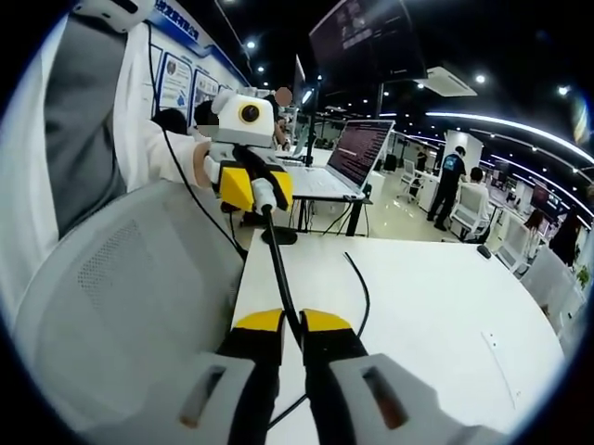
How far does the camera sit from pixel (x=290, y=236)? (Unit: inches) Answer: The depth is 22.0 in.
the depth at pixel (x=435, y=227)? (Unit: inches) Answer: Close to 113.9 in.
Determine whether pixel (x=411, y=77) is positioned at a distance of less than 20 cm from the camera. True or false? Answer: False.
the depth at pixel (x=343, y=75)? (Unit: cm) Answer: Its depth is about 54.6 cm.
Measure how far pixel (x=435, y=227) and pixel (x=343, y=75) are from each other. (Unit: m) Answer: About 3.377 m, straight-line.
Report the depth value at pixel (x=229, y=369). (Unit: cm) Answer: Estimated at 4.9 cm.
